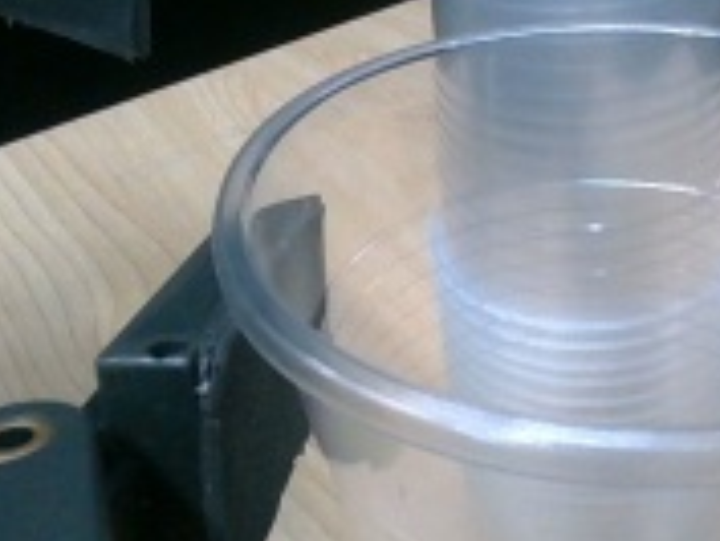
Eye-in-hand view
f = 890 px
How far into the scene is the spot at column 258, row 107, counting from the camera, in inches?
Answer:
Approx. 18 inches
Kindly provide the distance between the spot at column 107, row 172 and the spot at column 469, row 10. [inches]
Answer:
Approx. 12 inches
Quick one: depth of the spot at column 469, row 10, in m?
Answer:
Approx. 0.15 meters
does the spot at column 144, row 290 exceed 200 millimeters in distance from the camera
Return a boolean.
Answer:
True
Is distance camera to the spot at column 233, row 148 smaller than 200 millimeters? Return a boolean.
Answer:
False
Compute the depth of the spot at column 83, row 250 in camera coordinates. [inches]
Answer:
Approx. 15 inches
